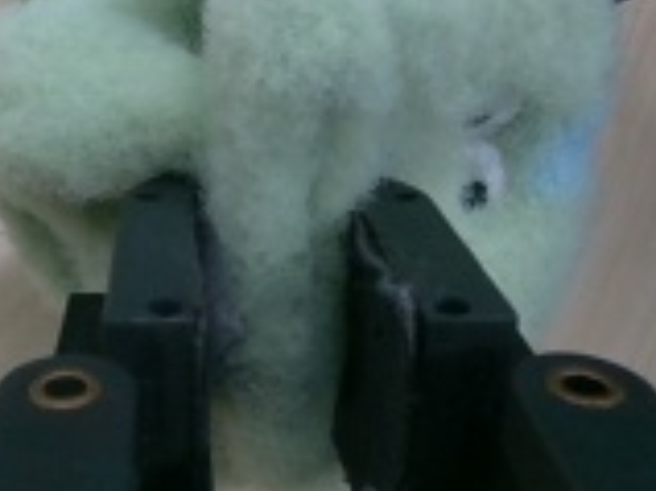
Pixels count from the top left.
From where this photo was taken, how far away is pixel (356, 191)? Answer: ~93 millimetres
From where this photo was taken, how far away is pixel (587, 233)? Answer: ~256 millimetres
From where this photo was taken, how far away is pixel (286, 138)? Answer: ~84 millimetres
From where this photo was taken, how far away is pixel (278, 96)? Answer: ~82 millimetres
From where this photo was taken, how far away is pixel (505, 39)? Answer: ~93 millimetres
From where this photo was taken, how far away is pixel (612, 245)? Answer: ~259 millimetres
